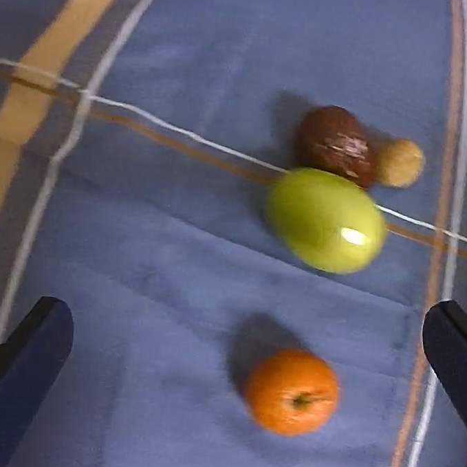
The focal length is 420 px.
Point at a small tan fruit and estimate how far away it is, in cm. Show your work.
Pixel: (402, 162)
Edges: (399, 139), (399, 188)
Apparent size = 188 − 139 = 49 px
True size ≈ 2.4 cm
Depth = focal length × true size ÷ apparent size = 420 × 2.4 ÷ 49 = 20.6 cm
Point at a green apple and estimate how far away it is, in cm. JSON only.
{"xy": [326, 220], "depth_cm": 16.2}
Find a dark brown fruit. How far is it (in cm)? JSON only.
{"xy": [338, 146], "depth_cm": 17.9}
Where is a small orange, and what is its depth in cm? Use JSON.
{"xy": [291, 390], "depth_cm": 14.0}
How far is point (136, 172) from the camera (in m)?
0.19
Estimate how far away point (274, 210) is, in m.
0.17
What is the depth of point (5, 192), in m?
0.18
